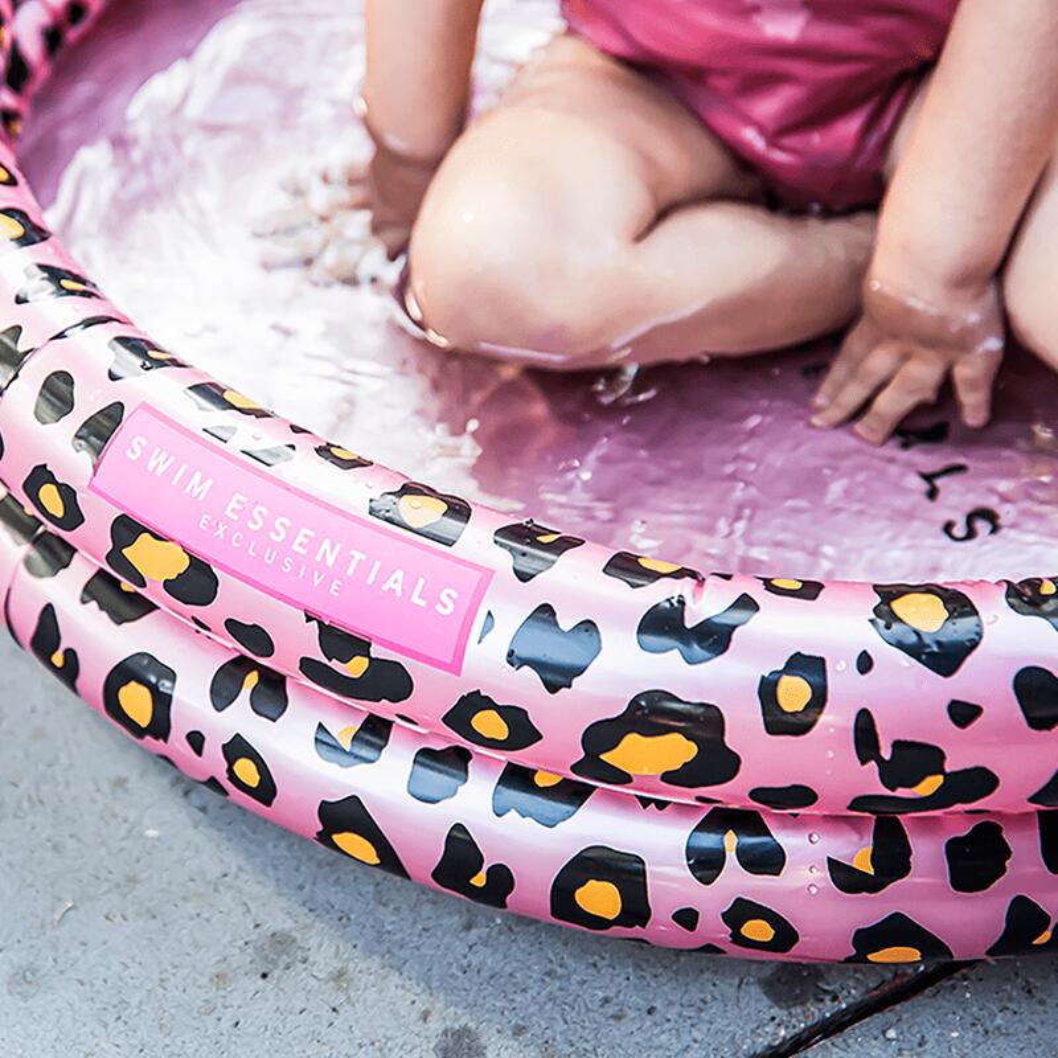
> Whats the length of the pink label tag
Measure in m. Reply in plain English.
I make the pink label tag about 0.155 m.
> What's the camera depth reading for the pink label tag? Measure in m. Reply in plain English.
About 0.886 m from the camera.
